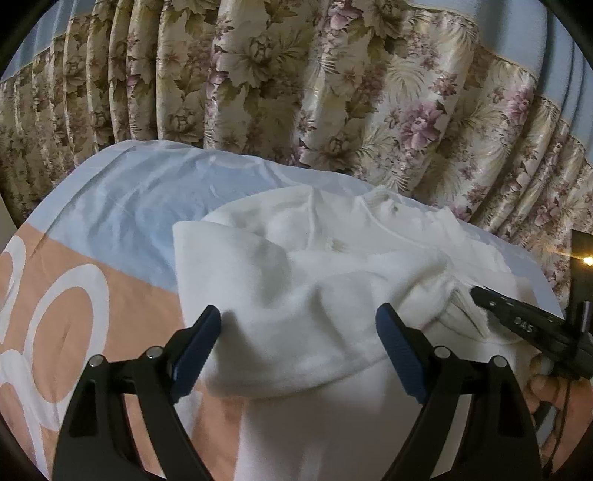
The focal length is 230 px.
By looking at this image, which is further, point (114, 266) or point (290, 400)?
point (114, 266)

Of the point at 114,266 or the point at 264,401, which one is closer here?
the point at 264,401

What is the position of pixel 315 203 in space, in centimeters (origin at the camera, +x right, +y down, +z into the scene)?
(2.0, -4.2, 24.2)

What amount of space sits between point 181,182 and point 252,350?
0.700 feet

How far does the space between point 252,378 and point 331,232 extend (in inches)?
6.10

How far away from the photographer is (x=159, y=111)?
0.414 metres

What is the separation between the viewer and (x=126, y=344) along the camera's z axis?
4.43 inches

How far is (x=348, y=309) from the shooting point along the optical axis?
0.486ft

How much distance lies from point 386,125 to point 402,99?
7.9cm

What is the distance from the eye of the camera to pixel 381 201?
0.925ft

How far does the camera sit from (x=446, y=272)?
0.187 m

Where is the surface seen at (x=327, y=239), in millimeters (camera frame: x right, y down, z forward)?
(28, -3, 215)

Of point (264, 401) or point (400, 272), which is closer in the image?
point (264, 401)

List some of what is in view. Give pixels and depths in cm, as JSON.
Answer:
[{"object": "smooth cotton-like sheet", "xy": [122, 207], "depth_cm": 19.3}]

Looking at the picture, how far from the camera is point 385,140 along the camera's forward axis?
0.461 metres

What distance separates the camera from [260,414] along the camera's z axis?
0.106 m

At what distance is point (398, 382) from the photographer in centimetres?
13.2

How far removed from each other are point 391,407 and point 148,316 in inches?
7.22
